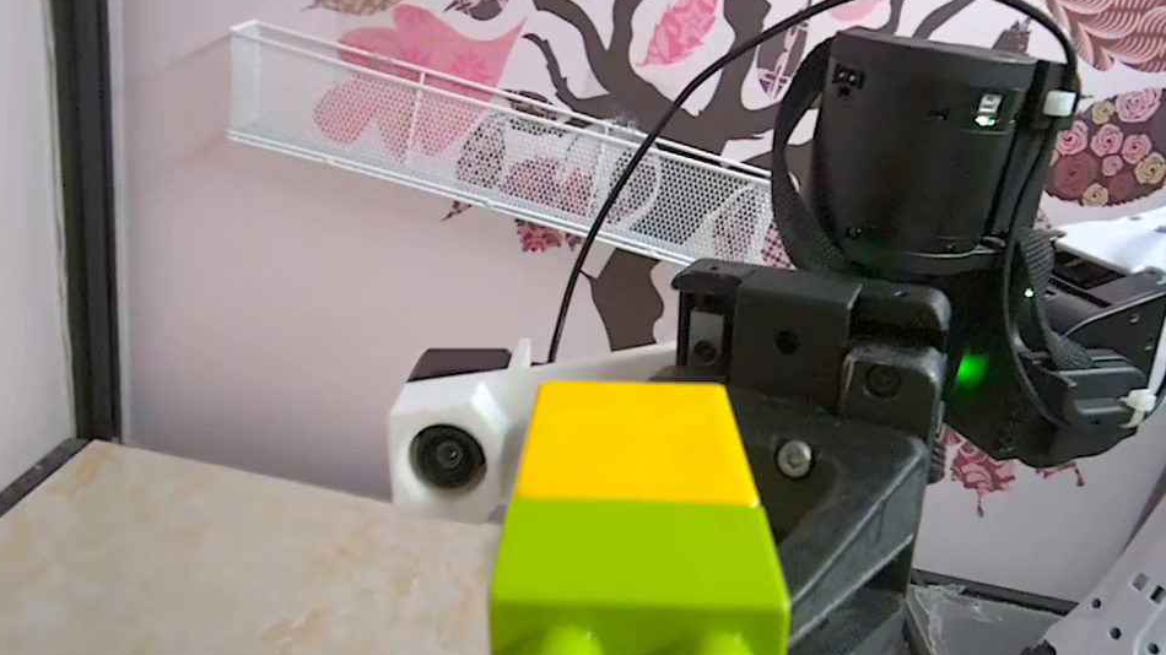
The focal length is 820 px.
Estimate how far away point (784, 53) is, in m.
0.674
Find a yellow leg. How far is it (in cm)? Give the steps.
Pixel: (633, 444)
Opposite edges: (526, 442), (741, 444)
Size in pixels = √((741 − 526)² + (444 − 442)²) = 215 px
Actual size ≈ 3.1 cm
Depth = focal length × actual size ÷ size in pixels = 820 × 3.1 ÷ 215 = 11.8 cm
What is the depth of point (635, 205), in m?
0.701
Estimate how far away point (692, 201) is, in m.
0.698
